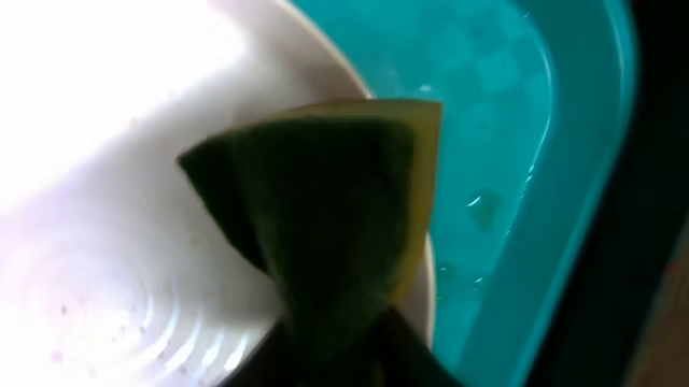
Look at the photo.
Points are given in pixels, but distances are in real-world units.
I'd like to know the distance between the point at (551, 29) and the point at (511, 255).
Around 7.1 cm.

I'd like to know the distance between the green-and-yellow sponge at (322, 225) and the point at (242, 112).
Around 3.7 cm.

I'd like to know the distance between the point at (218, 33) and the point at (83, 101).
Around 3.8 cm.

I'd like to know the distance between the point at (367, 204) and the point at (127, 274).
Around 6.9 cm.

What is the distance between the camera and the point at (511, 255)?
It's 11.4 cm away.

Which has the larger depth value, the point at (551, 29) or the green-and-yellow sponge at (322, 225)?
the point at (551, 29)

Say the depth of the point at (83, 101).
Maybe 8.6 cm.

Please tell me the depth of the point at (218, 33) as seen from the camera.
Looks like 8.6 cm.

